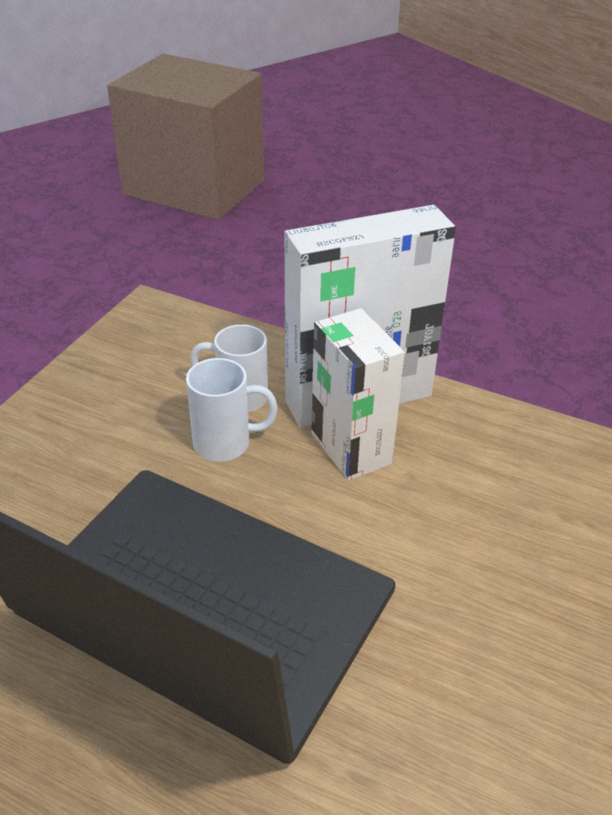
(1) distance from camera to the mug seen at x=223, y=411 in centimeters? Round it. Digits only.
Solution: 103
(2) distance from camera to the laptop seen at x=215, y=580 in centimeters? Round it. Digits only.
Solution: 93
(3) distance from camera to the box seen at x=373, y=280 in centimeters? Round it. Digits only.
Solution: 102
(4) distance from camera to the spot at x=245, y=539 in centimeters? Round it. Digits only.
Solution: 98
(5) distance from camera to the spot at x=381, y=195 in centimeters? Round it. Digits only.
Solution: 347
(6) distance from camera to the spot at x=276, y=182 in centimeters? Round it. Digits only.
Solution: 354
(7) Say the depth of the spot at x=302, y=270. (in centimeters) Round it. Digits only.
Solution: 97
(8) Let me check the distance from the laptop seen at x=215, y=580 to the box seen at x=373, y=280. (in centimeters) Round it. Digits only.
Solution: 39
